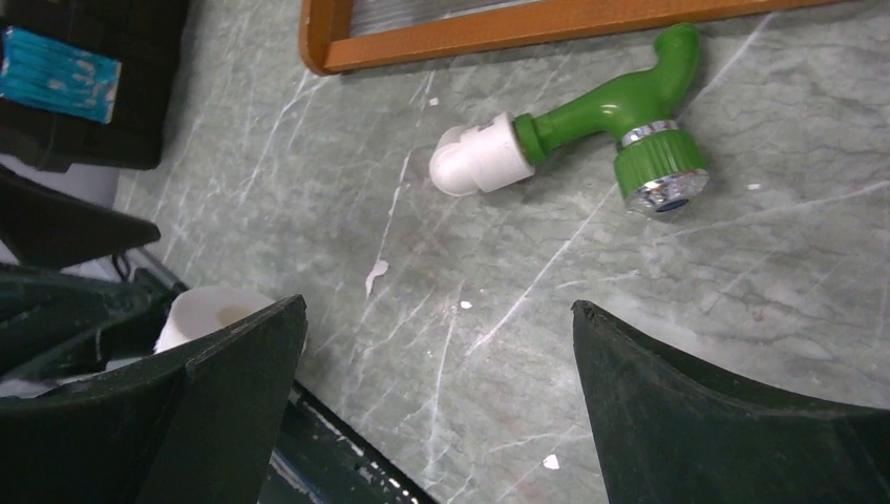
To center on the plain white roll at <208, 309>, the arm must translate left.
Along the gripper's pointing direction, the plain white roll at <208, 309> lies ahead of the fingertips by 11.9 cm.
